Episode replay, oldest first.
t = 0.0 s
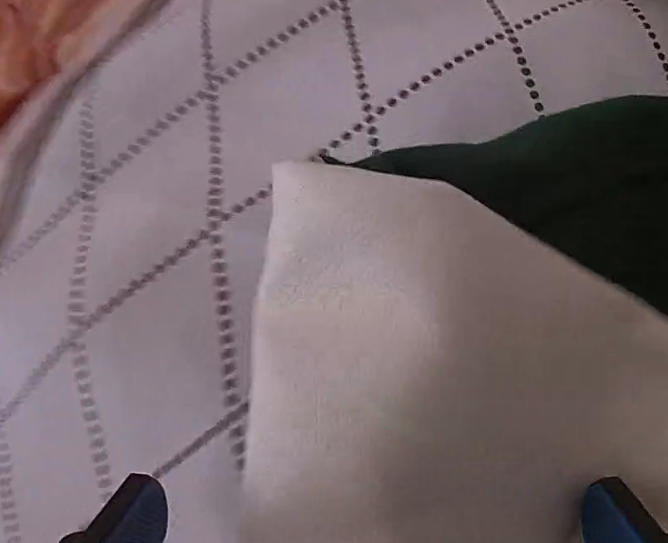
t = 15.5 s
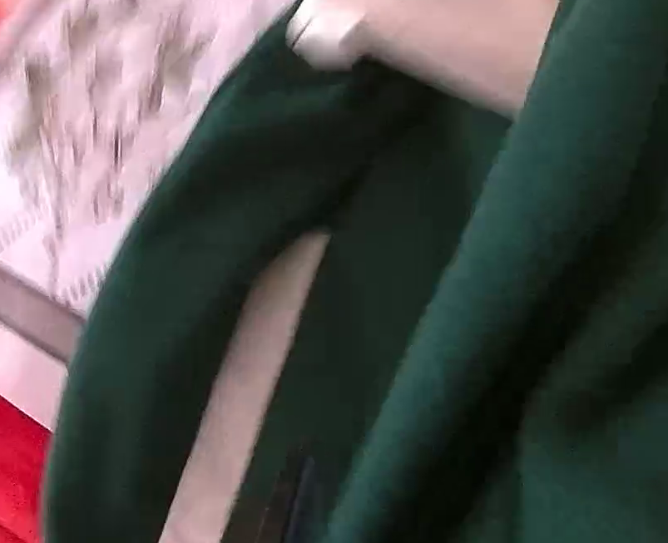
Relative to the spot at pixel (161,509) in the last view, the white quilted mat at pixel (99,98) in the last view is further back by 74 millimeters.
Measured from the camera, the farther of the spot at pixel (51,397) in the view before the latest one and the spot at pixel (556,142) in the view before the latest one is the spot at pixel (51,397) in the view before the latest one.
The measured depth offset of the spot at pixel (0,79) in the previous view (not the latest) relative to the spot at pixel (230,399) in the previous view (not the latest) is 97 millimeters.
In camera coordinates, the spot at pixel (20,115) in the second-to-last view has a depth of 207 millimeters.
